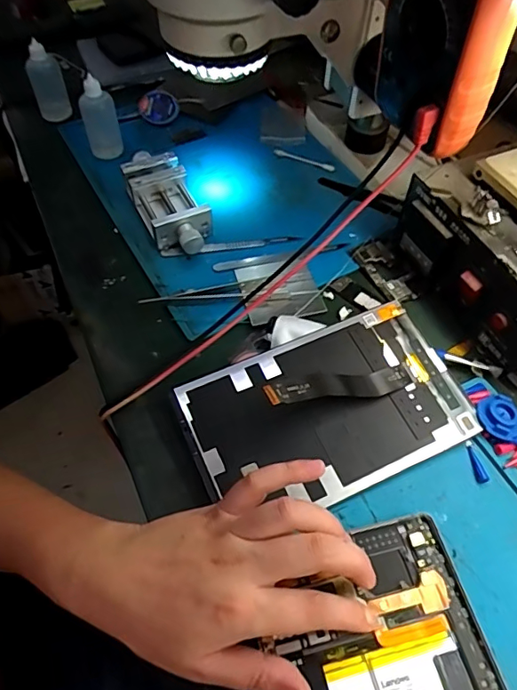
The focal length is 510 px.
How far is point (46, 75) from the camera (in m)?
0.58
